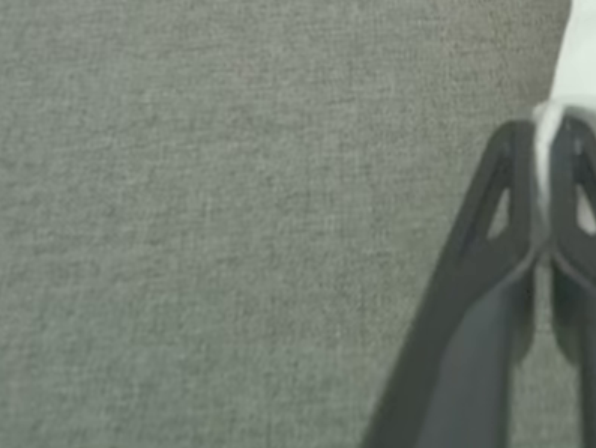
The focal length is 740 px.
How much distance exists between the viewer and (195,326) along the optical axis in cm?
15.3

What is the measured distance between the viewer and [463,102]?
0.162 m

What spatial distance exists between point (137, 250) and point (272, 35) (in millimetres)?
59

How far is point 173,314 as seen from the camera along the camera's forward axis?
0.155m

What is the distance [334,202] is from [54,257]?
56 millimetres

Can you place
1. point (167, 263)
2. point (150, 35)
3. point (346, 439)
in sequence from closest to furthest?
1. point (346, 439)
2. point (167, 263)
3. point (150, 35)

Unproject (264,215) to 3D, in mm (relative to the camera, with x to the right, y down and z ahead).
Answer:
(-6, -2, 160)

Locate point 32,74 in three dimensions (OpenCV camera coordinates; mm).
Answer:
(-61, -36, 192)

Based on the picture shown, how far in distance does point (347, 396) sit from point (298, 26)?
0.090 meters

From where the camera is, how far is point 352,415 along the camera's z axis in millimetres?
139

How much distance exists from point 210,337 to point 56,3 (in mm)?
103

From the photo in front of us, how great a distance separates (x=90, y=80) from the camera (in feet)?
0.615

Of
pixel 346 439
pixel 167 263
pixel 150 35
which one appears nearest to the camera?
pixel 346 439

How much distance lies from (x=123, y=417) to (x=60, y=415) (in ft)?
0.037

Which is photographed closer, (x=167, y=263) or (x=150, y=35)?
(x=167, y=263)

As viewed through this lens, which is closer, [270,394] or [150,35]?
[270,394]

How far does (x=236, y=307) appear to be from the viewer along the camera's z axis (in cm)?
15.3

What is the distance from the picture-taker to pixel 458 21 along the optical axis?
0.173 meters

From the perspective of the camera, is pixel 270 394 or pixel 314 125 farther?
pixel 314 125

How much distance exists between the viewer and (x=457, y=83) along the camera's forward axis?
165 mm

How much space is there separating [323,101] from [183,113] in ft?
0.102

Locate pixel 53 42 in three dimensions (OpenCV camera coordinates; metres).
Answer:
(-0.058, -0.045, 0.196)

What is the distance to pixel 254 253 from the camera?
0.157m
